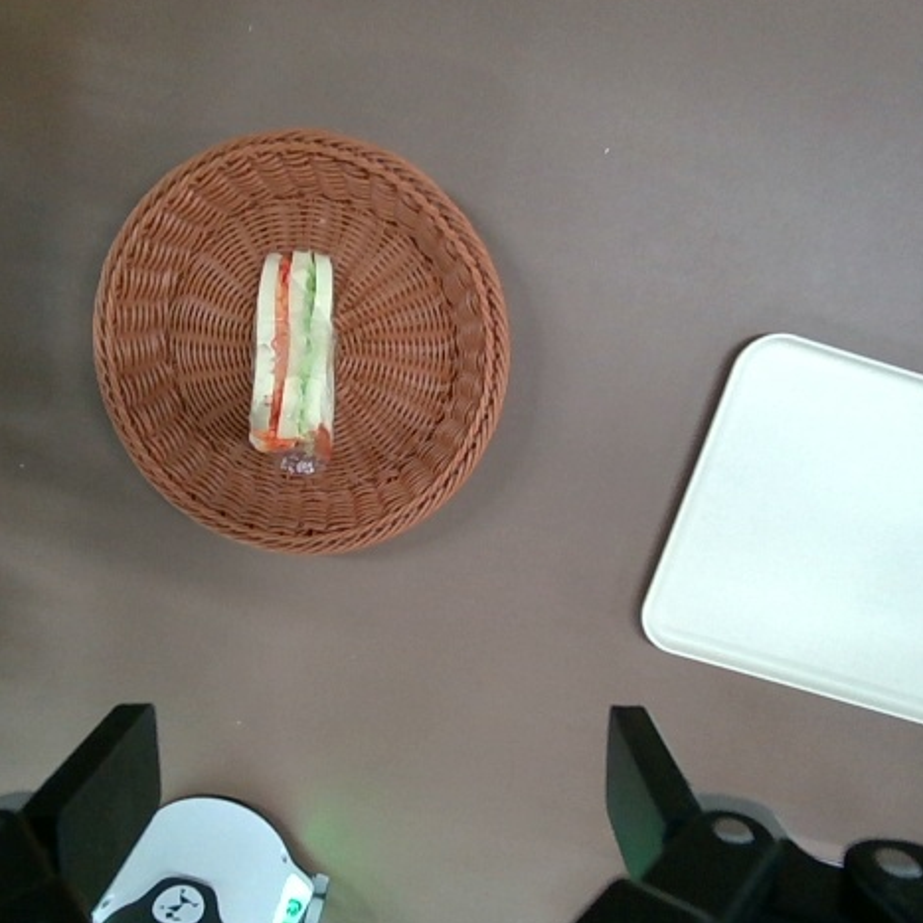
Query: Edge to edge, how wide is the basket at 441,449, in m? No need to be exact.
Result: 0.29 metres.
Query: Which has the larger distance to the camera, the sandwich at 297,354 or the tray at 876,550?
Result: The tray.
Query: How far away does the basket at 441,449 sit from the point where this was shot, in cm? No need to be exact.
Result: 57 centimetres.
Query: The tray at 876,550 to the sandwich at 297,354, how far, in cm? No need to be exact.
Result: 47 centimetres.
